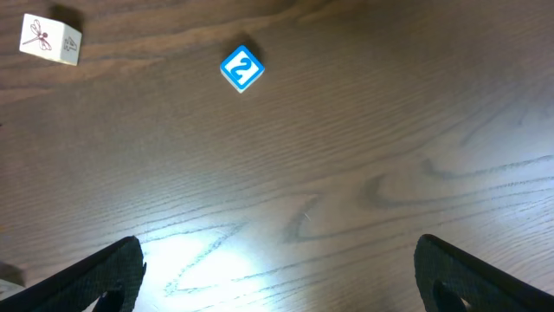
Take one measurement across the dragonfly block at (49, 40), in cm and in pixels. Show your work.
Actual size ≈ 3.3 cm
Edge pixels: (45, 58), (55, 20)
Size in the image = √((55 − 45)² + (58 − 20)²) = 39 px
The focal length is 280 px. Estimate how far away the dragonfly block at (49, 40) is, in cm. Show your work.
Distance from the camera = focal length × actual size ÷ size in the image = 280 × 3.3 ÷ 39 = 23.7 cm
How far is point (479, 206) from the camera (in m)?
0.335
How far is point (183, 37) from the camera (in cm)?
27.0
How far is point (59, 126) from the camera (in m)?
0.264
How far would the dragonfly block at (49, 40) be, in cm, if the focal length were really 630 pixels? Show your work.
Distance from the camera = focal length × actual size ÷ size in the image = 630 × 3.3 ÷ 39 = 53.3 cm
